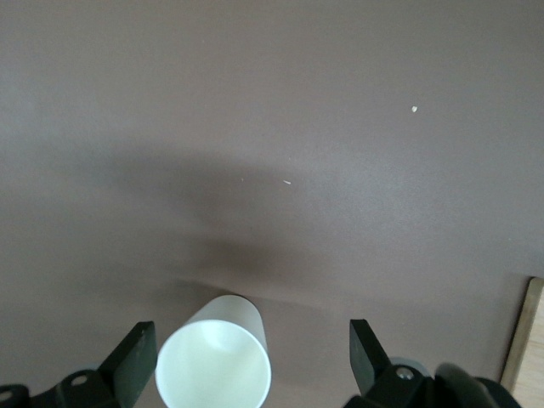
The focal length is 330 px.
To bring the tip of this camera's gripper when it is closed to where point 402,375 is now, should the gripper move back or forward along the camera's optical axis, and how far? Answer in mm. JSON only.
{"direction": "back", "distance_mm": 62}

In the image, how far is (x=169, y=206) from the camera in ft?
0.956

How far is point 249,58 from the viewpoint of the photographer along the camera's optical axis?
0.925 feet

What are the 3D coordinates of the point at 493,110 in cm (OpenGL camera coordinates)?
(18.7, 8.1, -27.8)

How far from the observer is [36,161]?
29.3 cm

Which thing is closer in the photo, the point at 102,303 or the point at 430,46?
the point at 430,46

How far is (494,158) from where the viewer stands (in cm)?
28.0

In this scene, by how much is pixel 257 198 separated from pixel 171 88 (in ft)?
0.400

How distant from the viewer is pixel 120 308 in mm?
297

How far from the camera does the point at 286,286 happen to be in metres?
0.291

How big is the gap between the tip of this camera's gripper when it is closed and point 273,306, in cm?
13.3

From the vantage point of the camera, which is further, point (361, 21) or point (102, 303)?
point (102, 303)

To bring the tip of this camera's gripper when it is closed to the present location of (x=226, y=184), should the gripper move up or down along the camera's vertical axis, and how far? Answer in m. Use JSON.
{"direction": "up", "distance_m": 0.078}

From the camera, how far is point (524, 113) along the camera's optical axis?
0.909 ft

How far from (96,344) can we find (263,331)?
0.524 ft

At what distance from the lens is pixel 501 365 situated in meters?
0.288

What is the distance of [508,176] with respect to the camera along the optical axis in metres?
0.280

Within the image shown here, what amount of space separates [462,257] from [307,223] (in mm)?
139

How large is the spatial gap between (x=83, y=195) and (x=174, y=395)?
18.7 cm

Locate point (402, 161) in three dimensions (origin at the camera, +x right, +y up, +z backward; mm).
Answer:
(111, 37, -282)

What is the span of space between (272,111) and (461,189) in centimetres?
17.6

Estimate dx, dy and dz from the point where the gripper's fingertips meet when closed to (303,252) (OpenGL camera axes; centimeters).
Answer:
(3.6, 1.8, -12.6)

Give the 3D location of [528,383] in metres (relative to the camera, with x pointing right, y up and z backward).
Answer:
(0.214, -0.150, -0.275)

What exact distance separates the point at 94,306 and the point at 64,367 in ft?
0.214
